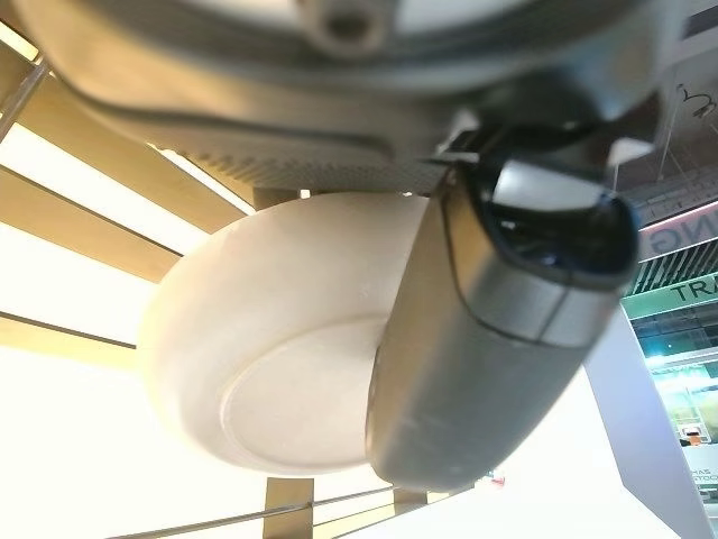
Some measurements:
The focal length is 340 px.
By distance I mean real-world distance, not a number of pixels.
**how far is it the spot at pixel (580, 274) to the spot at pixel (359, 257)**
4.8 cm

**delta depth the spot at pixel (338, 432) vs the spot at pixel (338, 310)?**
4.9 cm

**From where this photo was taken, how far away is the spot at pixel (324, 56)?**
3.8 cm

